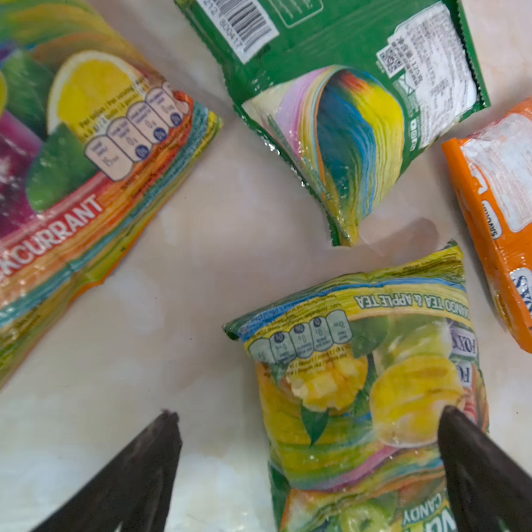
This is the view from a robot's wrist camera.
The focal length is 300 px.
In camera coordinates, the green packet near (353, 79) has a depth of 132 mm.
In camera coordinates, the Spring Tea packet near (47, 140) has a depth of 83 mm.
In the left-right direction, the Spring Tea packet near (47, 140) is displaced from the claw by 74 mm to the left.
To line up on the Spring Tea packet near (47, 140), the camera view shows the gripper should go up.
To point right at the green packet near (353, 79), I need to shift 18 mm to the right and 94 mm up.
